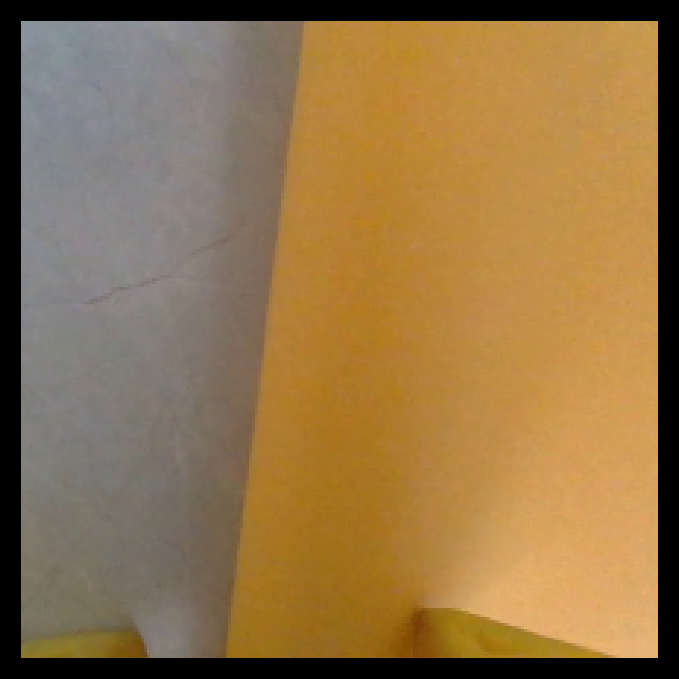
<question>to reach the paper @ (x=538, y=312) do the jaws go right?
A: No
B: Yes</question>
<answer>B</answer>
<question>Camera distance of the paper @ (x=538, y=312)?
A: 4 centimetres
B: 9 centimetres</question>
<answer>B</answer>
